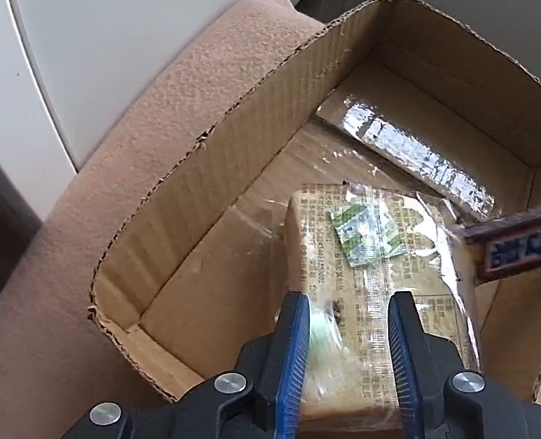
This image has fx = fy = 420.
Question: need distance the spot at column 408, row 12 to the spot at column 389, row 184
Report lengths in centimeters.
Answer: roughly 11.8 centimeters

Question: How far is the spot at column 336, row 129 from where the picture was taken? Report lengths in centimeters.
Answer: roughly 24.6 centimeters

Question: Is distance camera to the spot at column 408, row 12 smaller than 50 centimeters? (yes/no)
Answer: yes

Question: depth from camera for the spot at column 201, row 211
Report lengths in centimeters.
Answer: roughly 19.2 centimeters

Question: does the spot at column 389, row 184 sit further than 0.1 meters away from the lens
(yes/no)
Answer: yes

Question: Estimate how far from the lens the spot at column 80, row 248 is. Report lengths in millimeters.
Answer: roughly 202 millimeters

